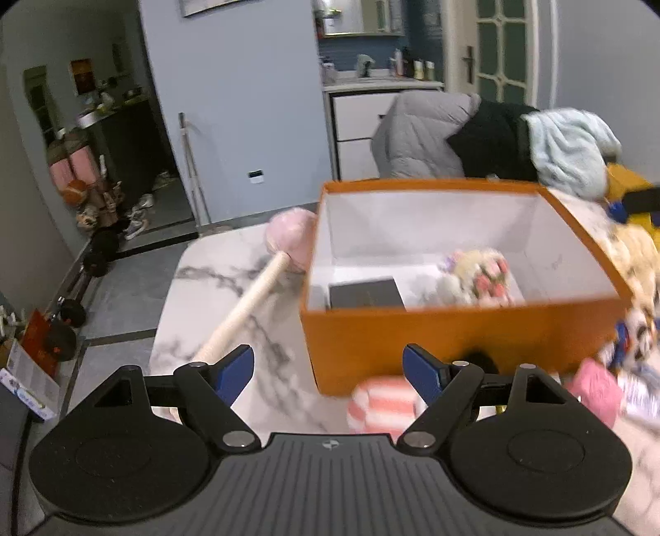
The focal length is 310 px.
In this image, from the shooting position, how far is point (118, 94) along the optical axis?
2352 millimetres

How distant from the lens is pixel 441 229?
0.385 metres

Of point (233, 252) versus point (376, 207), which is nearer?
point (376, 207)

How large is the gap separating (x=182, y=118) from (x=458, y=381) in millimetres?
1720

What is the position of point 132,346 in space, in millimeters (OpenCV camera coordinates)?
(-980, 348, 1278)

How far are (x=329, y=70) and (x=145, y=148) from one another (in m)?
2.112

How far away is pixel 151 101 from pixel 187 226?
1808 mm

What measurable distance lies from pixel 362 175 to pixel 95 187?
209.9cm

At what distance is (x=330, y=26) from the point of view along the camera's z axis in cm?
163.0

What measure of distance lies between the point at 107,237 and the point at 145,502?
8.290 feet

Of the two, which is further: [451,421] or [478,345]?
[478,345]

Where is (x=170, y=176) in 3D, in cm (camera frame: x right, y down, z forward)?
(-175.5, -110.1, 295.9)

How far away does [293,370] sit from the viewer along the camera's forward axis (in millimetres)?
304

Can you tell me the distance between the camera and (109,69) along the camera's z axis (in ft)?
6.987

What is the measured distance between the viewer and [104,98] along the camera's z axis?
80.16 inches

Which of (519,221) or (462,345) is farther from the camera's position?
(519,221)

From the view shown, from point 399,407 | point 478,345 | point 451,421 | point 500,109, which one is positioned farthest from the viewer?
point 500,109

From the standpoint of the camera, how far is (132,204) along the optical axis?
235.4 cm

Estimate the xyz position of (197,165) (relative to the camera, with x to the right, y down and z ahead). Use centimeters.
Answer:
(-78.2, -65.4, 161.9)

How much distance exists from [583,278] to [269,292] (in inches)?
14.98

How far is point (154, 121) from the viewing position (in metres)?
2.658

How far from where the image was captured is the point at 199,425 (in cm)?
6.4

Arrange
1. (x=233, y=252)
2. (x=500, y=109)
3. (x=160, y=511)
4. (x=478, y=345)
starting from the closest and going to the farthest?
(x=160, y=511) < (x=478, y=345) < (x=233, y=252) < (x=500, y=109)
